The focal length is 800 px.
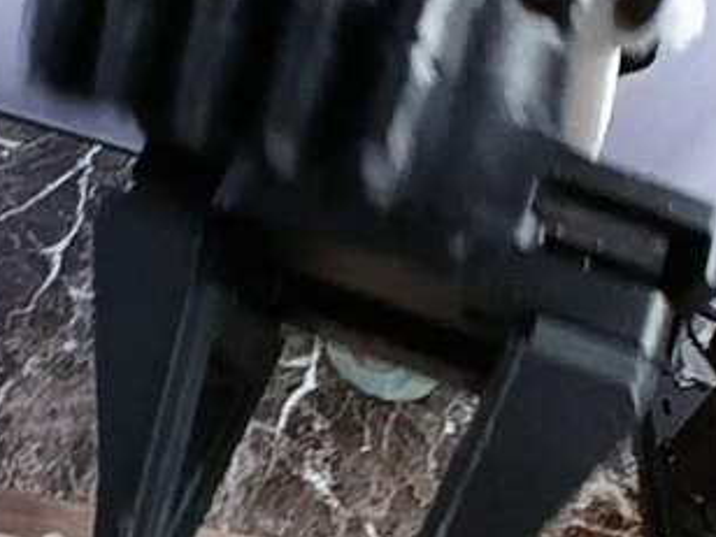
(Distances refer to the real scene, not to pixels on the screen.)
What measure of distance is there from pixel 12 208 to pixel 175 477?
40.5 cm

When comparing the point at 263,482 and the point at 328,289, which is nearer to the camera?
the point at 328,289

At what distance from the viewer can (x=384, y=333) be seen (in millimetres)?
156

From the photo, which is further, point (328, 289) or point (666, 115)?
point (666, 115)

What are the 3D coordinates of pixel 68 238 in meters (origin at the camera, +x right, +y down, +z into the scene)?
(-0.178, -0.020, 0.471)

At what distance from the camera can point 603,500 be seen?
44.4 centimetres

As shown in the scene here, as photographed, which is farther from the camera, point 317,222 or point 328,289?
point 328,289

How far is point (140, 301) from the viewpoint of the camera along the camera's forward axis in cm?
12.0

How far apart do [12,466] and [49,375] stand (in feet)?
0.200

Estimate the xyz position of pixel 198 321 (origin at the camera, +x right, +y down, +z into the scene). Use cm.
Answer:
(-2.5, 0.8, 12.3)

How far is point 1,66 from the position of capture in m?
0.612

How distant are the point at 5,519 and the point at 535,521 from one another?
0.250 metres

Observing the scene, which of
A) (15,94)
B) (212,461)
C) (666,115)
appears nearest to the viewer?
(212,461)

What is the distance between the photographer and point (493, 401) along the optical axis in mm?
111

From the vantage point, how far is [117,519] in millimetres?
120

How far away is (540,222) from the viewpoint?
0.388 feet

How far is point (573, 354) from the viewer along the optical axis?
109 millimetres

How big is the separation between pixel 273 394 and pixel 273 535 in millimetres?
90

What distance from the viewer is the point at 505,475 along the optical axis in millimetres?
110

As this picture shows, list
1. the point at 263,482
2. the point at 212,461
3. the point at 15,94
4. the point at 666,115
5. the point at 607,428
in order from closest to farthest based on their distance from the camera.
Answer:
the point at 607,428 → the point at 212,461 → the point at 263,482 → the point at 666,115 → the point at 15,94

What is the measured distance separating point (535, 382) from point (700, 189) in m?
0.557

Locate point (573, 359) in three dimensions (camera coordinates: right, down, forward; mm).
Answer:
(30, 12, 108)
